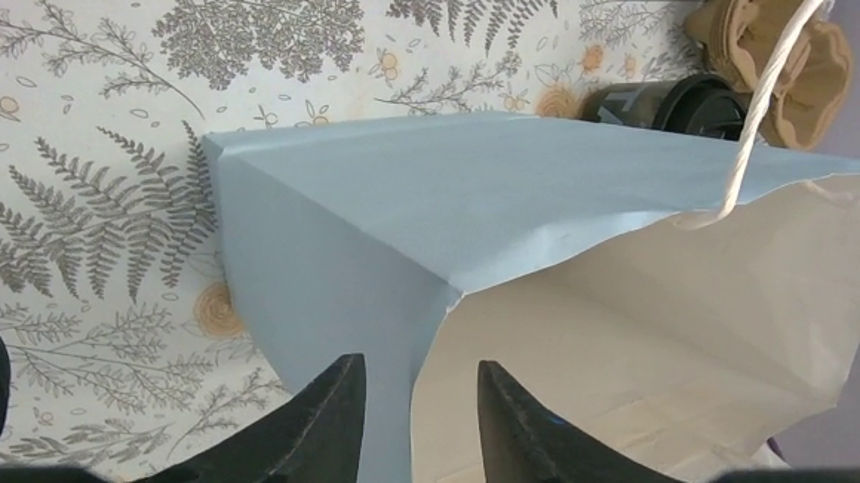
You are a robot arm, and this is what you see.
<question>Does moving the gripper forward 10cm result in the fingertips passing the lid seen at 700,104? Format: JSON</question>
<answer>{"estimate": false}</answer>
<question>Give the horizontal direction the lid seen at 700,104 has to move in to be centred in the image. Format: JSON</question>
<answer>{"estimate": "left"}</answer>
<question>Going by the image alone, is the light-blue paper bag seen at 430,245 on the right or the left of the lid seen at 700,104? Format: JSON</question>
<answer>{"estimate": "left"}</answer>
<question>To put the light-blue paper bag seen at 430,245 at the lid seen at 700,104, which way in the frame must it move? Answer with up or down. Format: JSON</question>
<answer>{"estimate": "up"}</answer>
<question>To get to the light-blue paper bag seen at 430,245, which way along the depth axis does the lid seen at 700,104 move, closer to the camera or farther from it? Format: JSON</question>
<answer>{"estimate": "closer"}</answer>
